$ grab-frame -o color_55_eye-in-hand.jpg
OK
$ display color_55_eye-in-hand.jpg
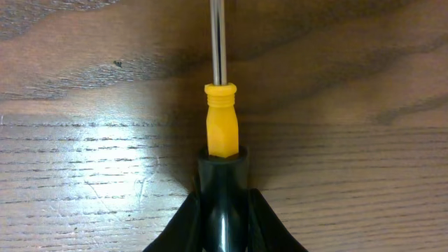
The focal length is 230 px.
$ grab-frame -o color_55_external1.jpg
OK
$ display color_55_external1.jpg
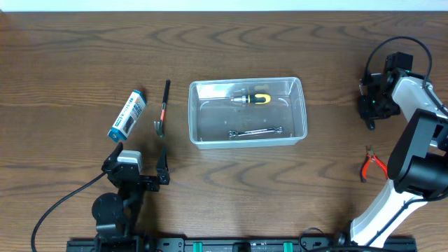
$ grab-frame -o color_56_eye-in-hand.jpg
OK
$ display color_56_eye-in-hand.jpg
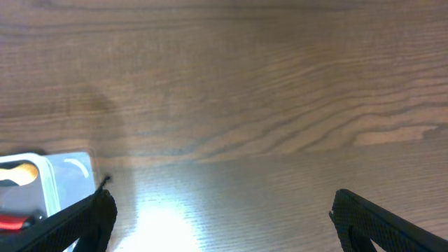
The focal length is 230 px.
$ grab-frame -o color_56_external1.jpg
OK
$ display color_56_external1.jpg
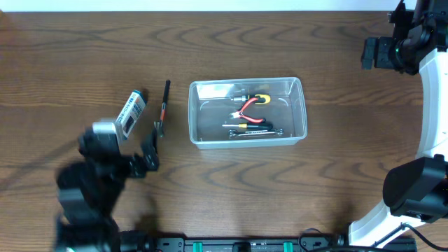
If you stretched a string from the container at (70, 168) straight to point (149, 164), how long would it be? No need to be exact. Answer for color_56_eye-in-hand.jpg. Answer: 11 cm.
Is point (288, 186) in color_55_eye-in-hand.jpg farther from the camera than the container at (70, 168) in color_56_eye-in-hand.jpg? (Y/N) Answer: N.
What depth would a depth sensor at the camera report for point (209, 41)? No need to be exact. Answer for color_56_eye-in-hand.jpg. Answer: 32 cm.
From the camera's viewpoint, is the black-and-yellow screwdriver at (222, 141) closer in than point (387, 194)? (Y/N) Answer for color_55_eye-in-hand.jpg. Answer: Y.
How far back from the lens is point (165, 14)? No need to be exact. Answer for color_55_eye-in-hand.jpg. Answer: 7 cm.
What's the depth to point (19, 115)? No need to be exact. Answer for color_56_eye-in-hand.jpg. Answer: 32 cm.
